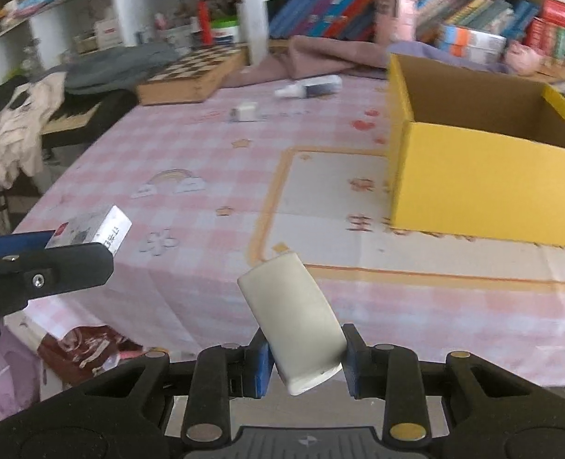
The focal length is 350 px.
Question: Find the depth of the spot at pixel <513, 181>.
Answer: 10.0 inches

Question: Tell me how far it is between the spot at pixel <513, 181> and the spot at pixel <152, 89>.
Answer: 24.0 inches

Question: In this picture, how far from the camera is the spot at pixel <353, 121>?
Answer: 19.6 inches

Question: Which has the larger distance to the camera, the spot at pixel <119, 229> or the spot at pixel <384, 206>?
Answer: the spot at pixel <384, 206>

